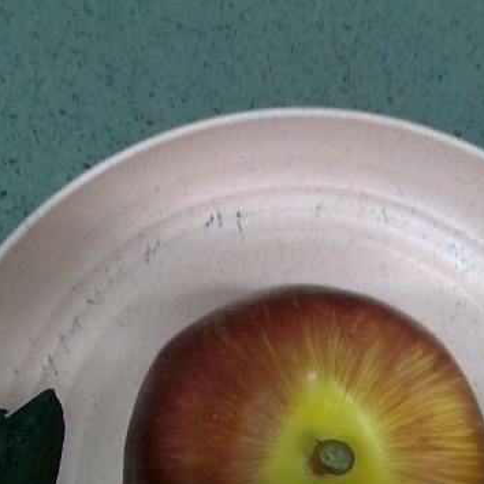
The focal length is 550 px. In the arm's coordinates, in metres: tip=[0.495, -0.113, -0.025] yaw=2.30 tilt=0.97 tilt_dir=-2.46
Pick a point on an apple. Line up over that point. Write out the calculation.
Apple: at (311, 476)
Where the gripper would land: (291, 411)
Error right in the picture ≈ 0.003 m
Error up in the picture ≈ -0.012 m
Picture right, in the arm's axes = (cos(yaw), sin(yaw)) = (cos(2.30), sin(2.30)) = (-0.666, 0.746)
Picture up, in the arm's axes = (-sin(yaw), cos(yaw)) = (-0.746, -0.666)
Move = error right × picture right + error up × picture up = 0.003 × (-0.666, 0.746) + (-0.012) × (-0.746, -0.666) = (0.007, 0.010) m
New position = tip + move = (0.495, -0.113) + (0.007, 0.010) = (0.502, -0.103) m
Length of the move = √(0.007² + 0.010²) = 0.012 m
Lined up before the move (within 0.02 m)? 0.012 < 0.02, so yes
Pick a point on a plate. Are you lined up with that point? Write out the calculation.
Plate: at (226, 208)
Where the gripper would land: (291, 411)
Error right in the picture ≈ -0.010 m
Error up in the picture ≈ 0.081 m
Picture right, in the arm's axes = (cos(yaw), sin(yaw)) = (cos(2.30), sin(2.30)) = (-0.666, 0.746)
Picture up, in the arm's axes = (-sin(yaw), cos(yaw)) = (-0.746, -0.666)
Move = error right × picture right + error up × picture up = -0.010 × (-0.666, 0.746) + 0.081 × (-0.746, -0.666) = (-0.054, -0.061) m
New position = tip + move = (0.495, -0.113) + (-0.054, -0.061) = (0.441, -0.174) m
Length of the move = √((-0.054)² + (-0.061)²) = 0.081 m
Lined up (within 0.02 m)? 0.081 ≥ 0.02, so no
